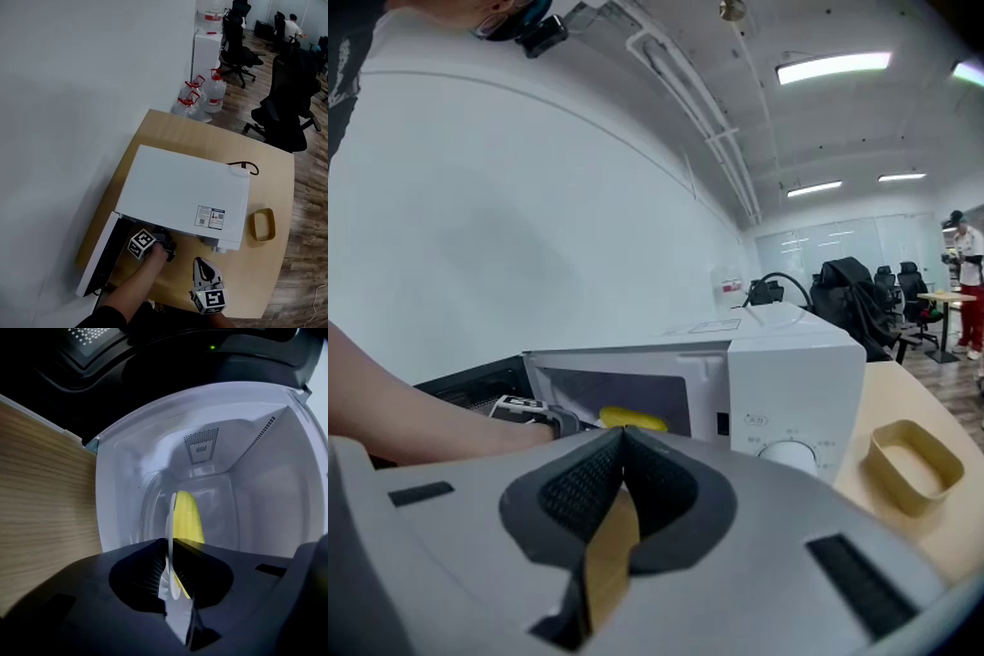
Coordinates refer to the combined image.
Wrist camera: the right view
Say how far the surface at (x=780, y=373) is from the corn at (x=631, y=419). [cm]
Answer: That's roughly 25.7 cm.
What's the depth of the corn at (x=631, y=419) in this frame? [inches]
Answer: Around 11.6 in.
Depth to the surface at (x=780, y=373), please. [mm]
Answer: That's 97 mm.
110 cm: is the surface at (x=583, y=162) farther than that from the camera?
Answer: Nope
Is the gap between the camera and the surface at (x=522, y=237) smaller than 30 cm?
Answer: Nope
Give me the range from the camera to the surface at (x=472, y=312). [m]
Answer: Somewhere near 0.346 m.
